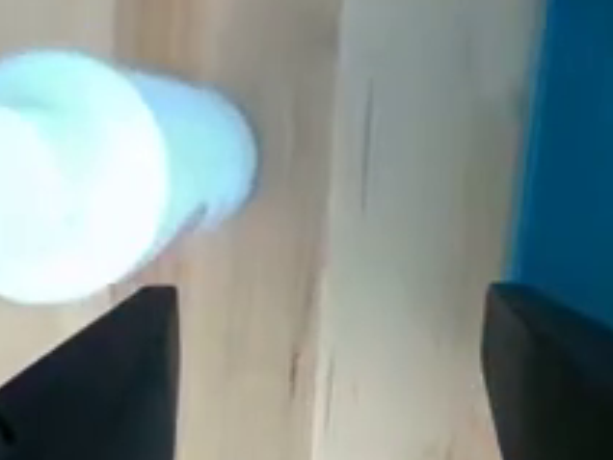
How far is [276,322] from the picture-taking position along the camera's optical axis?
314mm

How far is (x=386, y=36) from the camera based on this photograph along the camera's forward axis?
302 millimetres

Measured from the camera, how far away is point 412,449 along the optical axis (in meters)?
0.314

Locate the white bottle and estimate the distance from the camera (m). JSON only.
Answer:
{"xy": [67, 177], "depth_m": 0.159}

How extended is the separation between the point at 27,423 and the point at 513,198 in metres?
0.249

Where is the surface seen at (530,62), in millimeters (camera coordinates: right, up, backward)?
(70, 53, -298)

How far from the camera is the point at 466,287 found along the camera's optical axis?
1.008 ft

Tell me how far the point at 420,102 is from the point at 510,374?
0.691ft

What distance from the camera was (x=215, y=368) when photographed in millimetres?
317

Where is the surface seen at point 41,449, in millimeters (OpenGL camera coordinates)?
(-19, -16, -67)

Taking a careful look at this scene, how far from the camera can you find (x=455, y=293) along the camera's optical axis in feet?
1.010

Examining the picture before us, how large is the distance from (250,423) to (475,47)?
14.3 centimetres

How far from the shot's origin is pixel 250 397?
0.317 m

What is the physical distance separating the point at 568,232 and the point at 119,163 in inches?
6.97

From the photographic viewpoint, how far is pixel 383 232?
30.8cm
